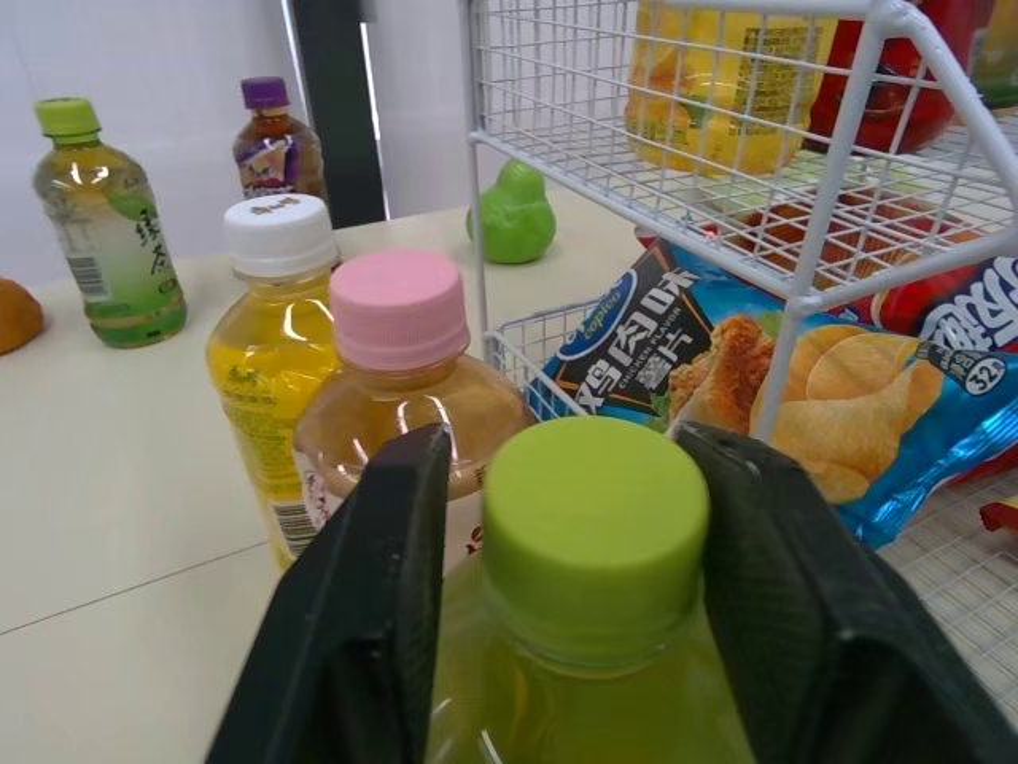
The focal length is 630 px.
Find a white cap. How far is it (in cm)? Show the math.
Pixel: (280, 231)
Opposite edges: (229, 248), (330, 223)
Size in the image = sqrt((330 - 229)**2 + (248 - 223)**2) = 104 px
Actual size ~ 2.9 cm
Distance = focal length * actual size / size in the image = 630 * 2.9 / 104 = 17.6 cm
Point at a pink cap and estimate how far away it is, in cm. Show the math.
Pixel: (398, 298)
Opposite edges: (334, 318), (463, 302)
Size in the image = sqrt((463 - 334)**2 + (318 - 302)**2) = 130 px
Actual size ~ 2.8 cm
Distance = focal length * actual size / size in the image = 630 * 2.8 / 130 = 13.6 cm
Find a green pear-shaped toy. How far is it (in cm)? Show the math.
Pixel: (517, 218)
Opposite edges: (480, 216), (550, 207)
Size in the image = sqrt((550 - 480)**2 + (216 - 207)**2) = 71 px
Actual size ~ 5.7 cm
Distance = focal length * actual size / size in the image = 630 * 5.7 / 71 = 50.6 cm
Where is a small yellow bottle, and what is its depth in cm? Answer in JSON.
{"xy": [271, 350], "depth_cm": 18.2}
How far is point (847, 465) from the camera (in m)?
0.20
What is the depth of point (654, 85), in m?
0.20
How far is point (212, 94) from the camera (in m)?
0.64
